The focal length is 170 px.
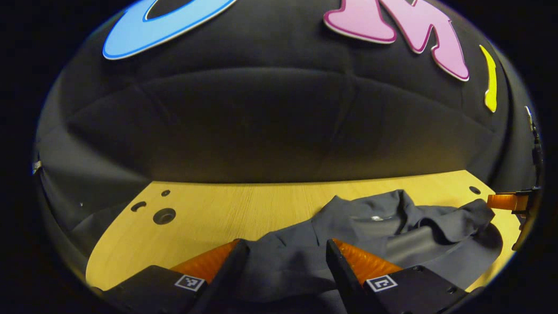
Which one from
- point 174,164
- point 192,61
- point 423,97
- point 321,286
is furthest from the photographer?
point 174,164

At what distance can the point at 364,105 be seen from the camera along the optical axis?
0.757 feet

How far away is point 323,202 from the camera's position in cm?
30.7

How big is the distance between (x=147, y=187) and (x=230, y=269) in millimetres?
429

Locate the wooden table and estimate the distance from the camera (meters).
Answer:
(245, 208), 0.301 meters

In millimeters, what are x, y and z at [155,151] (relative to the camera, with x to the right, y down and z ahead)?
(-260, -18, 291)

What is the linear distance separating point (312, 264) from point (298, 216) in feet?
0.38

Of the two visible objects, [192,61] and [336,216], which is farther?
[336,216]

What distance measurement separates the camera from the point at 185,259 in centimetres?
18.5

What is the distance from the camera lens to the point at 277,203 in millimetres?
313

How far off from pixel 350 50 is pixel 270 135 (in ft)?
0.64

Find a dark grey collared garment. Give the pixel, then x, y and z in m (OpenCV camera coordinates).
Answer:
(404,227), at (0.214, 0.133, 0.208)

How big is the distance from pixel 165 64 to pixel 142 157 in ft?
0.81

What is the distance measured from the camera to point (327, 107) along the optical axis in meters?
0.24

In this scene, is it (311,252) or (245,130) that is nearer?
(311,252)

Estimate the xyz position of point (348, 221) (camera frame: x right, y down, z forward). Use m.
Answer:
(0.112, 0.117, 0.242)

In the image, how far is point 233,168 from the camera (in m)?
0.33

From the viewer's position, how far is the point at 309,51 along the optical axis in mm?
184

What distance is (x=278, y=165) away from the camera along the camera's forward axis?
32.5cm
